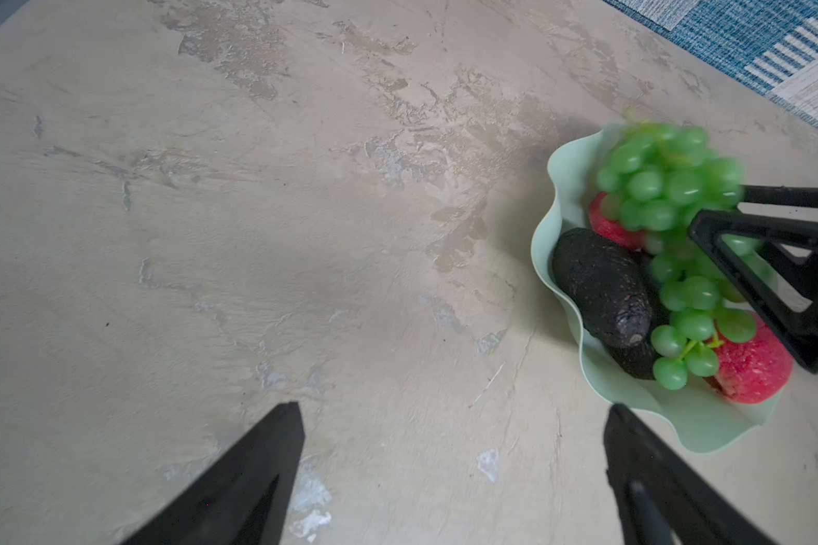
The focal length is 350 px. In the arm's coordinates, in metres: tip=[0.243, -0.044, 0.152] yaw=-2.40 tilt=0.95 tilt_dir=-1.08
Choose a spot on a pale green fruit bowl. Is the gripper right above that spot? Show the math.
Pale green fruit bowl: at (710, 421)
Spot straight below the gripper: (371, 414)
Error right in the picture ~ 0.213 m
Error up in the picture ~ -0.006 m
Picture right, in the arm's axes = (cos(yaw), sin(yaw)) = (cos(-2.40), sin(-2.40)) = (-0.737, -0.675)
Picture up, in the arm's axes = (-sin(yaw), cos(yaw)) = (0.675, -0.737)
Move = error right * picture right + error up * picture up = 0.213 * (-0.737, -0.675) + (-0.006) * (0.675, -0.737) = (-0.161, -0.139) m
Goal = tip + move = (0.243, -0.044) + (-0.161, -0.139) = (0.082, -0.183) m
Length of the move = sqrt((-0.161)**2 + (-0.139)**2) = 0.213 m
Lined up (within 0.02 m)? 0.213 >= 0.02, so no
